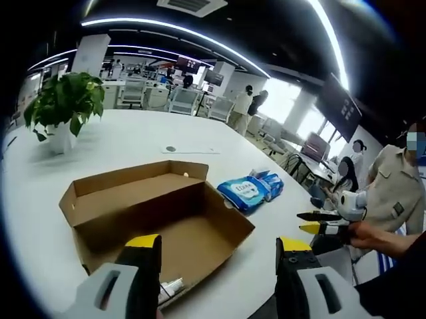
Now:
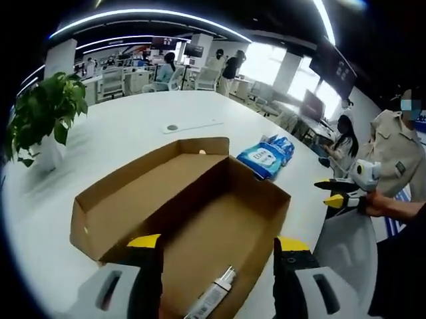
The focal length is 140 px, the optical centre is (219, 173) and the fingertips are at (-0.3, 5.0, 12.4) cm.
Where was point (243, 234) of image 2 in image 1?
[203, 252]
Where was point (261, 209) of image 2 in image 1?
[228, 234]
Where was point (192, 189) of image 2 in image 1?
[164, 201]
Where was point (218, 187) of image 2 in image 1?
[193, 208]
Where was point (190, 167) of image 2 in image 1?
[169, 183]
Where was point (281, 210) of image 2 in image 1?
[244, 238]
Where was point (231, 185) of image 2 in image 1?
[205, 208]
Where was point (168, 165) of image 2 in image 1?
[154, 178]
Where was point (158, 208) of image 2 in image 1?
[130, 206]
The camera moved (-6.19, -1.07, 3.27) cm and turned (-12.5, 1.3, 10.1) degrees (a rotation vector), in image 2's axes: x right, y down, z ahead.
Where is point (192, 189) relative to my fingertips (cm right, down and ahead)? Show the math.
In image 1: (164, 201)
Lens distortion: too large to triangulate
Depth ≈ 22.3 cm
Right of the camera ≈ -4.3 cm
Down from the camera ≈ 2.7 cm
From the fingertips = (right, down, depth) - fingertips = (-4.3, 2.7, 22.3) - (-0.3, 5.0, 12.4) = (-4.0, -2.3, 9.9) cm
Between the fingers? no
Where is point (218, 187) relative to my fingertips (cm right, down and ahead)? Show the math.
In image 1: (193, 208)
Lens distortion: small
Corrected for the turn = (193, 208) rotated by (12.5, -1.3, -10.1) degrees = (194, 181)
Parallax in x = 194 - 218 = -24 px
Pixels from centre = 194 - 219 = -25 px
Depth = (focal length × move right - pixels from centre × move ahead) / parallax = (140 × (-6.19) - (-25) × 3.27) / (-24) = (-866.6 - (-81.75)) / (-24) = -784.85 / (-24) = 32.7 cm
Right of the camera ≈ -0.1 cm
Down from the camera ≈ 3.4 cm
From the fingertips = (right, down, depth) - fingertips = (-0.1, 3.4, 32.7) - (-0.3, 5.0, 12.4) = (0.2, -1.6, 20.3) cm
Between the fingers? no
